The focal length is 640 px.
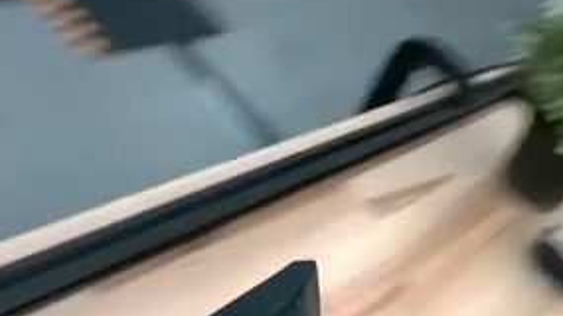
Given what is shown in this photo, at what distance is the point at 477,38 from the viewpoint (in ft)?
9.378

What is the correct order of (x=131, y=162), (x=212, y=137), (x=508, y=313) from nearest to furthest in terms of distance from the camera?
(x=508, y=313) < (x=131, y=162) < (x=212, y=137)

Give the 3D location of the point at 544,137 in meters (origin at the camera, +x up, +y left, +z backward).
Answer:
(0.018, -0.217, -0.502)

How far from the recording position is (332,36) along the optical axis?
2.411 m

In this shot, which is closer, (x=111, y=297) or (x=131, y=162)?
(x=111, y=297)

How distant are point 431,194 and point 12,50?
1.537 m

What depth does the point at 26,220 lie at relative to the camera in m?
1.415

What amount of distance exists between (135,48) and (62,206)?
64.9 cm

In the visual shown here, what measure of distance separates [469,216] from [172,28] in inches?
68.14

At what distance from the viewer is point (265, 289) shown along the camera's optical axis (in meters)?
0.094

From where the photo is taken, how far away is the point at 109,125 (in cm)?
169.8

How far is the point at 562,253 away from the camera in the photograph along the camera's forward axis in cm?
47.0

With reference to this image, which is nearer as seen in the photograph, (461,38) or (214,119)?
(214,119)

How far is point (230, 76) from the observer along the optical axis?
2.020 meters

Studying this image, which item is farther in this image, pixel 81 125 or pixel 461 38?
pixel 461 38

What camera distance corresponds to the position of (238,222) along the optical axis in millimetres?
417

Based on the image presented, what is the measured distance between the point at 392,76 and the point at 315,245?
26.0cm

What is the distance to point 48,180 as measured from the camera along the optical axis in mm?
1508

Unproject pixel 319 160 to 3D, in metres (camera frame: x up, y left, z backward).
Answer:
(-0.002, -0.028, -0.462)

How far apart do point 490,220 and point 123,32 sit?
5.491ft

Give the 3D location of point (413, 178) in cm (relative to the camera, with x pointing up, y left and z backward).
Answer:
(-1.7, -10.8, -51.1)

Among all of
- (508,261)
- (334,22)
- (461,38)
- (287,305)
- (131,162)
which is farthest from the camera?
(461,38)

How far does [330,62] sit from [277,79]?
0.286 m
